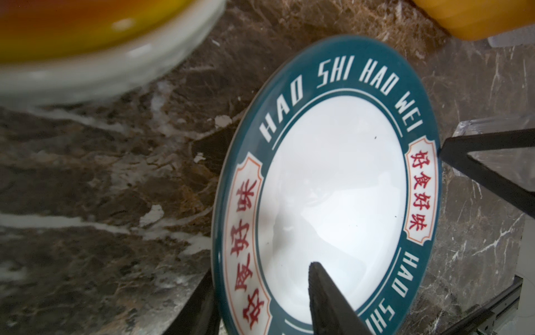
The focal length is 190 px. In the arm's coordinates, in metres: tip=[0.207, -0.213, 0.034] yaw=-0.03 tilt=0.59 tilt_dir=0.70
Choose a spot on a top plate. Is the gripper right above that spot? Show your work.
Top plate: pixel (327, 194)
Where the gripper would land: (259, 271)
Offset right in the picture ≈ 0.057 m
Offset up in the picture ≈ 0.031 m
Picture right, in the arm's axes = (cos(yaw), sin(yaw)) = (cos(-0.03), sin(-0.03)) = (1.000, -0.030)
Picture up, in the arm's axes = (-sin(yaw), cos(yaw)) = (0.030, 1.000)
Move = offset right * picture right + offset up * picture up = 0.057 * (1.000, -0.030) + 0.031 * (0.030, 1.000) = (0.058, 0.029) m
Target = tip + move = (0.207, -0.213) + (0.058, 0.029) = (0.265, -0.184) m
Distance to move = sqrt(0.058^2 + 0.029^2) = 0.065 m
Lined up (within 0.02 m)? 0.065 >= 0.02, so no
